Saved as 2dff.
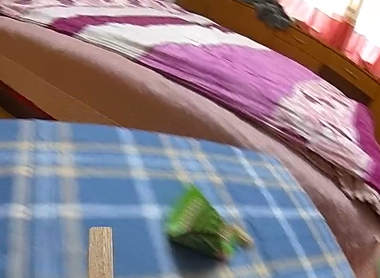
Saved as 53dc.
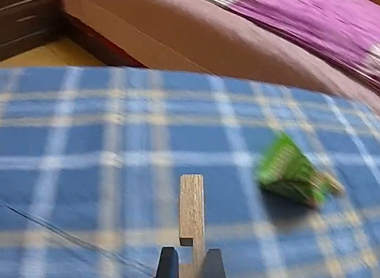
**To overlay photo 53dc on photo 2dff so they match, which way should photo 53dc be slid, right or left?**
left

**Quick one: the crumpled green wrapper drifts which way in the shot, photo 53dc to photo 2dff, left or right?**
left

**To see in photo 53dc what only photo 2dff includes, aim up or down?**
up

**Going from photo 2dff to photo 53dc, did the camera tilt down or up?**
down

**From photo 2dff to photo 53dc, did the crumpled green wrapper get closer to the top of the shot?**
yes

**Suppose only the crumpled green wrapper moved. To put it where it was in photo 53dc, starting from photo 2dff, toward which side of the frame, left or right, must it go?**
right

